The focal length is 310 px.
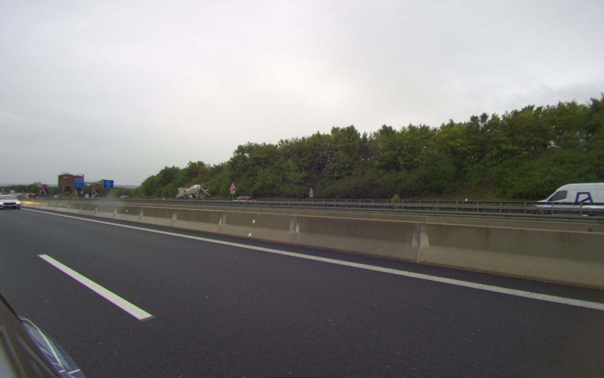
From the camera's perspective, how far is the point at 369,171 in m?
49.2

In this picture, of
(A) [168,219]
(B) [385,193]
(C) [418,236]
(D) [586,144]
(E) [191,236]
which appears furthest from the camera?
(B) [385,193]

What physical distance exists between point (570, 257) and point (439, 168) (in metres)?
39.5

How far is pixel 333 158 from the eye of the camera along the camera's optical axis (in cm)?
5985

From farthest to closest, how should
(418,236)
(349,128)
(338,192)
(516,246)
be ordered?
1. (349,128)
2. (338,192)
3. (418,236)
4. (516,246)

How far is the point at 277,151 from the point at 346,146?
654 inches

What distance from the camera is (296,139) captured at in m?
68.3

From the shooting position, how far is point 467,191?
132ft

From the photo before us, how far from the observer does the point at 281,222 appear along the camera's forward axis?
30.2 feet

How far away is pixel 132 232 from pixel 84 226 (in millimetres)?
4519

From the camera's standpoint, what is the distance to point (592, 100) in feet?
125

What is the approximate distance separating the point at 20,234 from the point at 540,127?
4930 centimetres

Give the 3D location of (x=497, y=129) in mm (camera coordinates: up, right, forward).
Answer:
(7104, 25222, 39609)

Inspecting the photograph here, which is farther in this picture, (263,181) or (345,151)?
(263,181)

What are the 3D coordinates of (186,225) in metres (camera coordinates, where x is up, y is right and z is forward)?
(-1.44, -4.44, 12.61)

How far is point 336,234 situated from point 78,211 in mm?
23082

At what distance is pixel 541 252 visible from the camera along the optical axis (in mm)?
5198

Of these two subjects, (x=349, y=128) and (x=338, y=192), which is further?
(x=349, y=128)

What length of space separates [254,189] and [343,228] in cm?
5889

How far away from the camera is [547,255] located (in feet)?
16.7

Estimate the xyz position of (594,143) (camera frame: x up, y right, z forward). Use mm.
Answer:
(4786, 32700, 34544)

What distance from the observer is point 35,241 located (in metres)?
10.2

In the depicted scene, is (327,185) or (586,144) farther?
(327,185)
